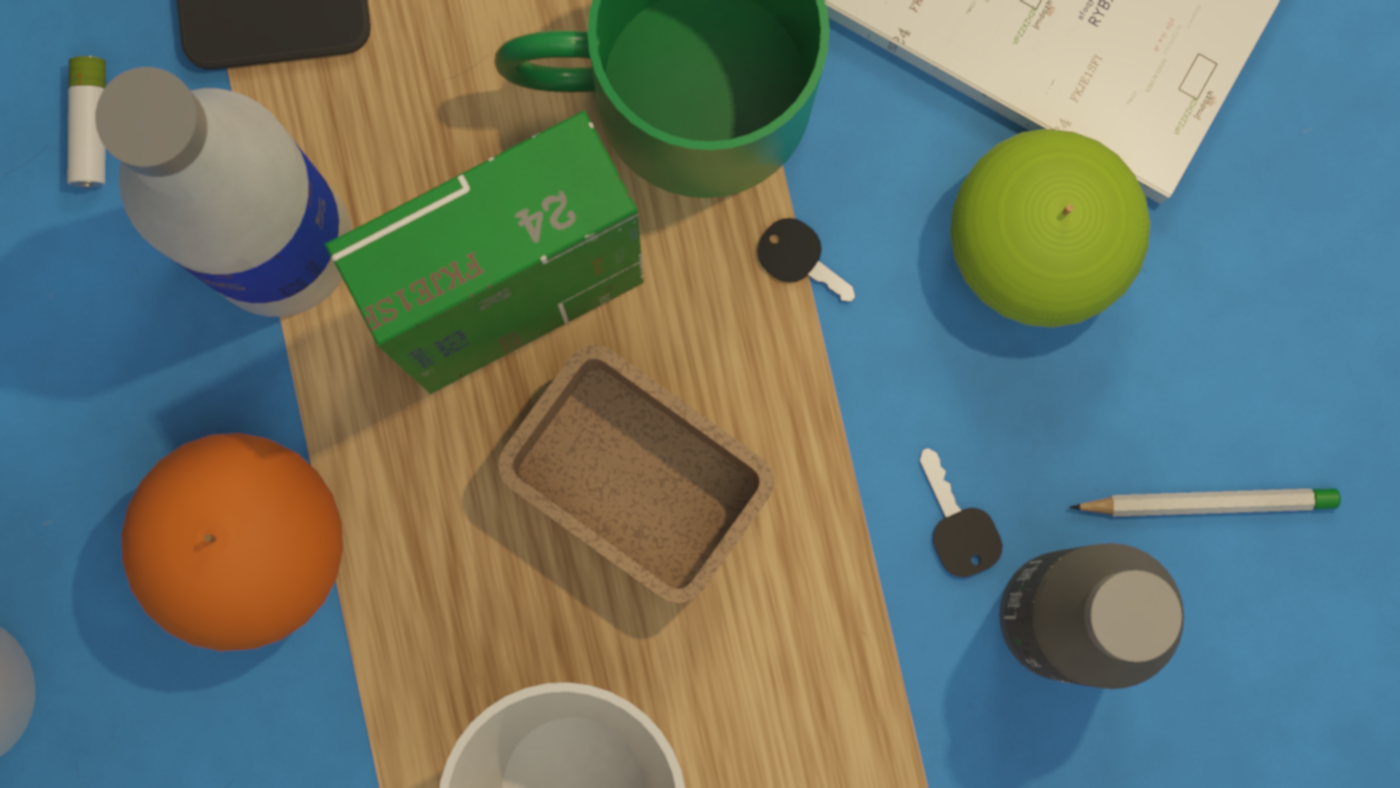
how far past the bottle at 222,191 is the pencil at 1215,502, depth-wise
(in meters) 0.163m
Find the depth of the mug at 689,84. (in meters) 0.918m
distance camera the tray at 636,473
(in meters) 0.904m
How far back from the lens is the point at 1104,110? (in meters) 0.906m
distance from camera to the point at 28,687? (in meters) 0.880m
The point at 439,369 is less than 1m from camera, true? yes
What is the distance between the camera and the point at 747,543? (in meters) 0.905m
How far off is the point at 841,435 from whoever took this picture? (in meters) 0.909m
